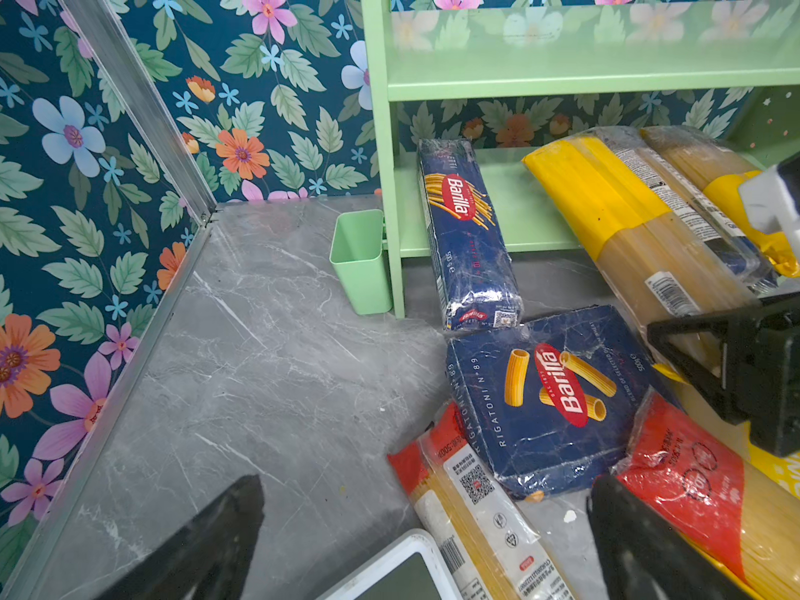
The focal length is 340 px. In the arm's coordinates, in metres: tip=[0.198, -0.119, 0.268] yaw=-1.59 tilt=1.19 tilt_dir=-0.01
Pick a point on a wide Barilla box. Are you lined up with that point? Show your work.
Wide Barilla box: at (553, 380)
Spot straight below the gripper: (427, 574)
Gap right in the image ≈ 0.126 m
Gap up in the image ≈ 0.142 m
Image right, in the arm's axes = (cos(yaw), sin(yaw)) = (cos(-1.59), sin(-1.59)) = (-0.019, -1.000)
Image up, in the arm's axes = (-sin(yaw), cos(yaw)) = (1.000, -0.019)
Move = gap right * image right + gap up * image up = 0.126 * (-0.019, -1.000) + 0.142 * (1.000, -0.019) = (0.140, -0.129) m
Goal = tip + move = (0.198, -0.119) + (0.140, -0.129) = (0.338, -0.248) m
Length of the move = sqrt(0.140^2 + (-0.129)^2) = 0.190 m
Lined up (within 0.02 m)? 0.190 >= 0.02, so no
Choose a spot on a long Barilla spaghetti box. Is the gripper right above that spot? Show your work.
Long Barilla spaghetti box: at (479, 296)
Spot straight below the gripper: (427, 574)
Gap right in the image ≈ 0.044 m
Gap up in the image ≈ 0.159 m
Image right, in the arm's axes = (cos(yaw), sin(yaw)) = (cos(-1.59), sin(-1.59)) = (-0.019, -1.000)
Image up, in the arm's axes = (-sin(yaw), cos(yaw)) = (1.000, -0.019)
Move = gap right * image right + gap up * image up = 0.044 * (-0.019, -1.000) + 0.159 * (1.000, -0.019) = (0.158, -0.047) m
Goal = tip + move = (0.198, -0.119) + (0.158, -0.047) = (0.356, -0.166) m
Length of the move = sqrt(0.158^2 + (-0.047)^2) = 0.165 m
Lined up (within 0.02 m)? 0.165 >= 0.02, so no
